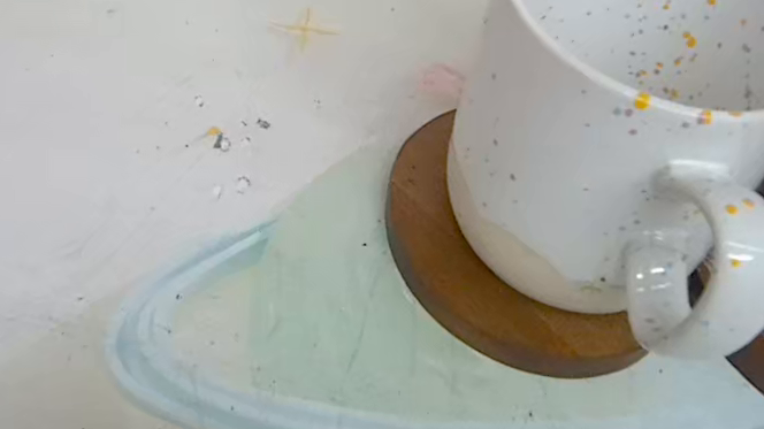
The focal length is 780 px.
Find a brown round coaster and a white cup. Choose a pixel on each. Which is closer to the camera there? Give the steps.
Brown round coaster: pixel (558, 344), depth ~ 24.6 cm
White cup: pixel (619, 209), depth ~ 20.4 cm
Depths: 20.4 < 24.6
Closer: white cup
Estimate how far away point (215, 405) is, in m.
0.233
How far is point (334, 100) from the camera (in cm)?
32.9
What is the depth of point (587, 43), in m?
0.272
